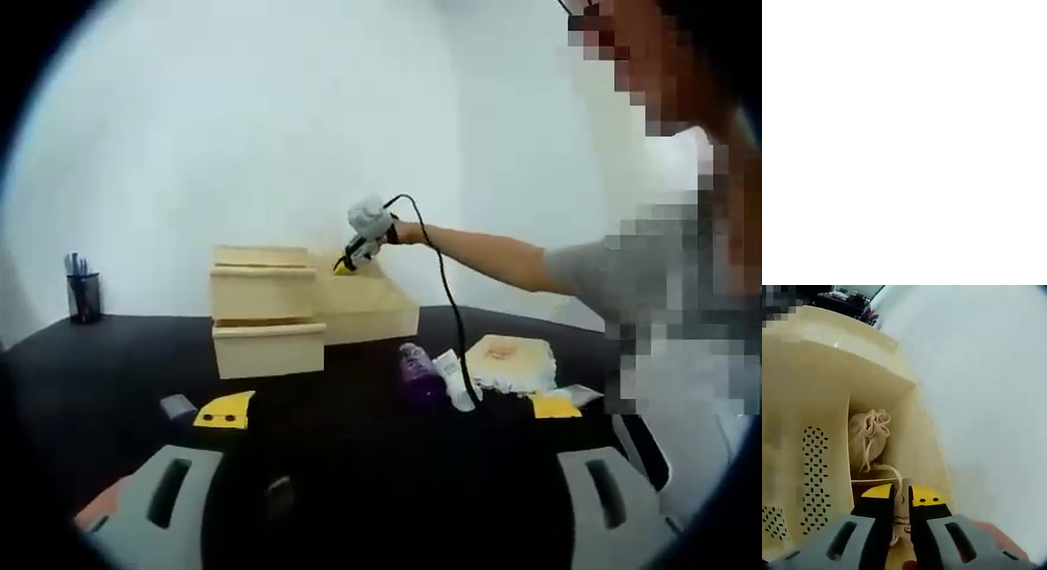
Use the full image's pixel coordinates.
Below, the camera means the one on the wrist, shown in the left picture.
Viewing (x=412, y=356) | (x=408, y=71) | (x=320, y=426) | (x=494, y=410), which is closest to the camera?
(x=320, y=426)

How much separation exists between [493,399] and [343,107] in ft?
2.44

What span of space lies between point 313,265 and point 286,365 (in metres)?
0.33

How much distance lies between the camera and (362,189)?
2.084 ft

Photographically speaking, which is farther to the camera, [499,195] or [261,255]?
[499,195]

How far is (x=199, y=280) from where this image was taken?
1.446 ft

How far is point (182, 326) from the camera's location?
0.36 m

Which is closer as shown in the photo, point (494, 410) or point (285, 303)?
point (494, 410)

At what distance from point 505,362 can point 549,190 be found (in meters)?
0.55

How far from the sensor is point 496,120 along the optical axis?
0.66m

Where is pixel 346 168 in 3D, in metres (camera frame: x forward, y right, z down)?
(0.604, -0.102, -0.306)

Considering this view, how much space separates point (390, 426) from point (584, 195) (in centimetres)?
67.9

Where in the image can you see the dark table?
(358, 440)

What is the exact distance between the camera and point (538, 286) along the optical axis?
33.4 cm

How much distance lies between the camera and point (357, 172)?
621 millimetres

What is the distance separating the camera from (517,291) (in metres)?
0.67

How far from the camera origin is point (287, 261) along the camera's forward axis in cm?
32.7

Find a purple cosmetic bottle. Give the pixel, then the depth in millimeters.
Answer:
(419, 371), 233 millimeters

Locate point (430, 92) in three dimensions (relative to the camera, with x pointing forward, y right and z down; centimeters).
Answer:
(72.6, 16.4, -72.0)
